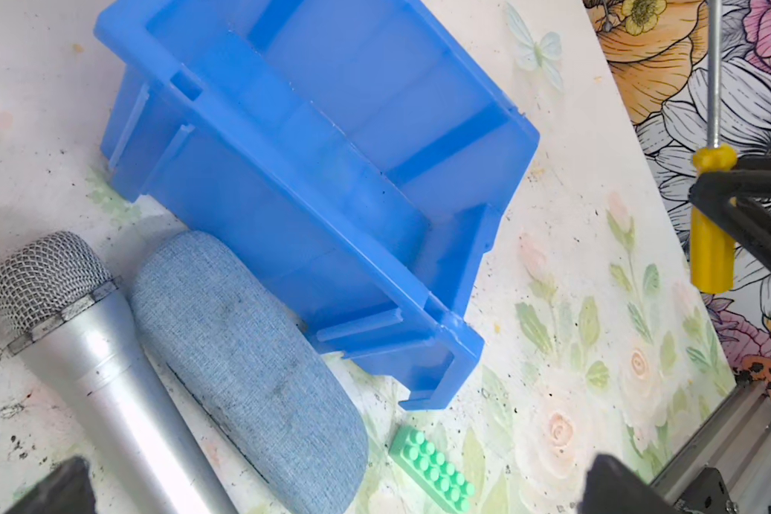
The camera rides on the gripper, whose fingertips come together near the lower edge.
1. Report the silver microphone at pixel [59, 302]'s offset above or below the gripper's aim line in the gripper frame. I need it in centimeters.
Down: 3.4 centimeters.
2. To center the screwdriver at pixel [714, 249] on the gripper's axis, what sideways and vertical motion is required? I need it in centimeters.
Right: 18.5 centimeters; down: 4.1 centimeters.
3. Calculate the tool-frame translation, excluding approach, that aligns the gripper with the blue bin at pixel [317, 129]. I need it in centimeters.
Left: 1.6 centimeters; down: 2.7 centimeters.
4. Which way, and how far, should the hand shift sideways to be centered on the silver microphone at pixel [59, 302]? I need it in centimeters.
Left: 11.2 centimeters.
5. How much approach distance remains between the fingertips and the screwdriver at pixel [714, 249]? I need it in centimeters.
14.9 centimeters.
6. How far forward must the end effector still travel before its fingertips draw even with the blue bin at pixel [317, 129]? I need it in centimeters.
28.6 centimeters.
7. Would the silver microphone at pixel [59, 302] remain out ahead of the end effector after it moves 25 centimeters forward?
No.
